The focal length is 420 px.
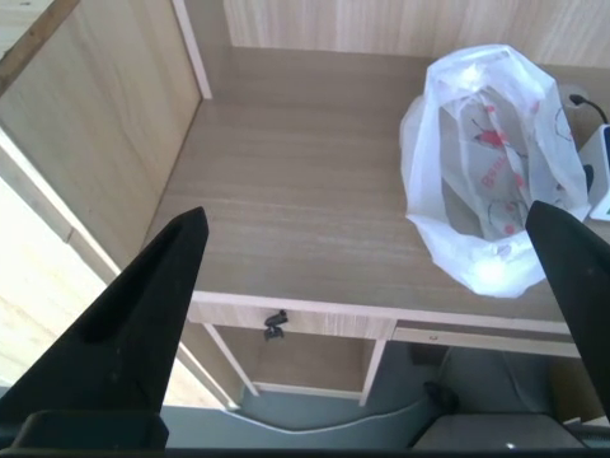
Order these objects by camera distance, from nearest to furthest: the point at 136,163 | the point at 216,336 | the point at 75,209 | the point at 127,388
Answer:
the point at 127,388
the point at 75,209
the point at 136,163
the point at 216,336

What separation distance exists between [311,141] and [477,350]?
80.6 cm

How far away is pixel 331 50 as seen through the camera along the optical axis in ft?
2.377

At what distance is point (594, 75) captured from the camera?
0.673m

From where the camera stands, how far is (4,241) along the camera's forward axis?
400 millimetres

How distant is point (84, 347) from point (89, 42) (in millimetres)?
395

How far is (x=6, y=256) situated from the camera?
1.396 feet

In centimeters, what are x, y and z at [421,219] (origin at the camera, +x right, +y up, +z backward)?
(12.0, 0.9, -43.6)

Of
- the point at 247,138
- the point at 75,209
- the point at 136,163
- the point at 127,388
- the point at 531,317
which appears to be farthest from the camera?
the point at 247,138

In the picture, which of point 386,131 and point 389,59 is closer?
point 386,131

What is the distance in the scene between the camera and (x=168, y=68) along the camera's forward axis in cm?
54.8

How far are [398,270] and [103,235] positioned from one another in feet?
1.030

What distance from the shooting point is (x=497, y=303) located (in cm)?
45.5

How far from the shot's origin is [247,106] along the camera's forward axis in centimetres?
65.5

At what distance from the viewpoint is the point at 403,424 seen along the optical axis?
39.92 inches

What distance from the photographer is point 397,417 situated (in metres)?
1.024

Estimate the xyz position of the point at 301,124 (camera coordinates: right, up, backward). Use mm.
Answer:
(-5, 153, -629)

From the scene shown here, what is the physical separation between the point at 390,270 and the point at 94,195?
1.036 ft

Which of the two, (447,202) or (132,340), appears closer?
(132,340)

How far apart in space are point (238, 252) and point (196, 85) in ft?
0.949

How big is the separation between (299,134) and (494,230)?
0.298m

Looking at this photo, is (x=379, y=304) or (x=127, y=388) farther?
(x=379, y=304)

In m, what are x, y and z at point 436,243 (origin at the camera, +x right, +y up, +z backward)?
(0.129, -0.015, -0.415)
